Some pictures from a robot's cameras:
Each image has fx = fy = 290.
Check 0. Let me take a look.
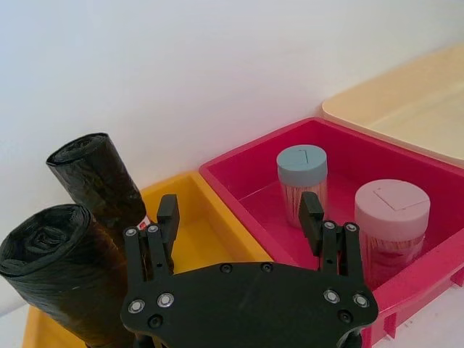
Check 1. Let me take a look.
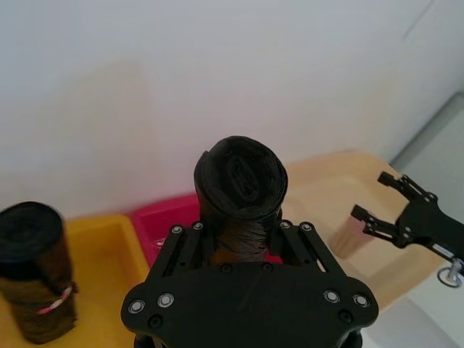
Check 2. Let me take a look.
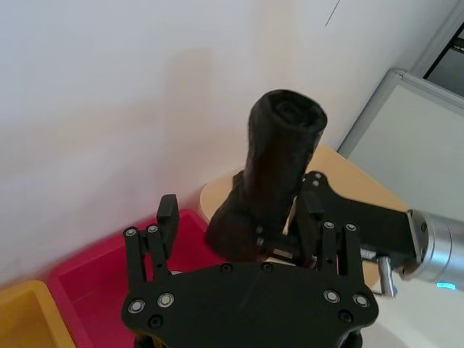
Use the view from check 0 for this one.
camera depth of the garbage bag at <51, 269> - 126 mm
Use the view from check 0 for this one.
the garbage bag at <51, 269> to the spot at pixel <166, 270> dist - 51 mm
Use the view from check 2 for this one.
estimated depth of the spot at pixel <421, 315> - 493 mm
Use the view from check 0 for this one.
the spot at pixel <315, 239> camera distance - 149 mm
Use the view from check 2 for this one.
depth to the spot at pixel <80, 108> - 210 mm
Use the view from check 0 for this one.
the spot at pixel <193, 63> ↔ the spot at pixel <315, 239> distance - 256 mm
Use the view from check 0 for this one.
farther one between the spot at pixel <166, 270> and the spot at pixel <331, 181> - The spot at pixel <331, 181>
